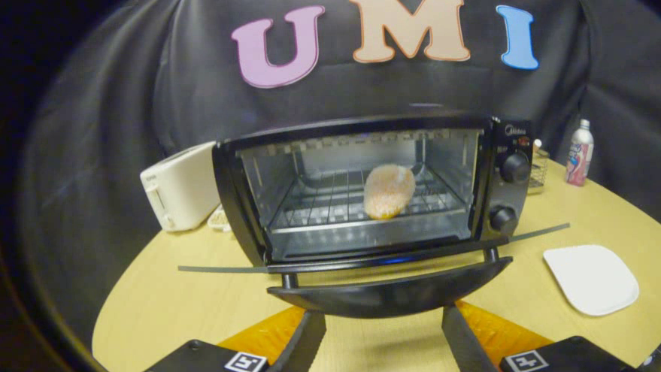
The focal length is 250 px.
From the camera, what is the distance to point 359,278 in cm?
28.1

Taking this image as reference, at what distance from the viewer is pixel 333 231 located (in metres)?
0.299

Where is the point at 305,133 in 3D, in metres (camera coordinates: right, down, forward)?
(-0.023, -0.052, 0.211)

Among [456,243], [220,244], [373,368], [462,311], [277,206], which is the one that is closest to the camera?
[462,311]

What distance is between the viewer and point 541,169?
1.286 feet

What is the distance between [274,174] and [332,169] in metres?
0.152

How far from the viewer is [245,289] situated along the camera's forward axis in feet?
0.949

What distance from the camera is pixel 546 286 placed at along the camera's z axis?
0.579ft

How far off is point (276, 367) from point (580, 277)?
0.329 m

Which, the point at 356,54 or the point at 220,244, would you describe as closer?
the point at 220,244

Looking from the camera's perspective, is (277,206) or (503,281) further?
(277,206)

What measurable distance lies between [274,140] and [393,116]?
107mm

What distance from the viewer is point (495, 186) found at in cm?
23.0

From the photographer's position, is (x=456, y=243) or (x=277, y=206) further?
(x=277, y=206)

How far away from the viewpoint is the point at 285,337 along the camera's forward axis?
9.5cm

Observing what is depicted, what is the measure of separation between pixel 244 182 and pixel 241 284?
17.1 centimetres

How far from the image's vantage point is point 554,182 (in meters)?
0.434

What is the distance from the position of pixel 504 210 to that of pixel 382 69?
57.4 centimetres

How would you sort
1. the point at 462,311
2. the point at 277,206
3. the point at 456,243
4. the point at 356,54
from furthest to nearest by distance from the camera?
the point at 356,54 → the point at 277,206 → the point at 456,243 → the point at 462,311

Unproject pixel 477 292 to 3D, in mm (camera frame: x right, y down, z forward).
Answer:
(155, 134, 209)

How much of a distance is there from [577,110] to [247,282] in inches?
48.16

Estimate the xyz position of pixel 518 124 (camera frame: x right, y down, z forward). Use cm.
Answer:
(19.0, -8.2, 19.5)

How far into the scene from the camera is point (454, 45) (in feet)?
1.819
